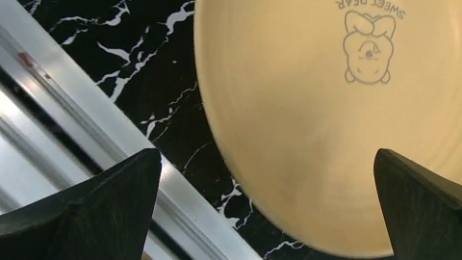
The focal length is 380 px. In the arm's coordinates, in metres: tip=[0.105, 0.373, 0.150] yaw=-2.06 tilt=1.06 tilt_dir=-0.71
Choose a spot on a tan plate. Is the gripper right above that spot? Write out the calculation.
Tan plate: pixel (364, 0)
Going straight down, the gripper lands at: (257, 159)
Error right in the picture ≈ 0.057 m
Error up in the picture ≈ 0.079 m
Picture right, in the arm's axes = (cos(yaw), sin(yaw)) = (cos(-2.06), sin(-2.06)) = (-0.470, -0.883)
Picture up, in the arm's axes = (-sin(yaw), cos(yaw)) = (0.883, -0.470)
Move = error right × picture right + error up × picture up = 0.057 × (-0.470, -0.883) + 0.079 × (0.883, -0.470) = (0.043, -0.087) m
Target = tip + move = (0.105, 0.373) + (0.043, -0.087) = (0.148, 0.286) m
Distance to move = √(0.043² + (-0.087)²) = 0.097 m
Lined up (within 0.02 m)? 0.097 ≥ 0.02, so no
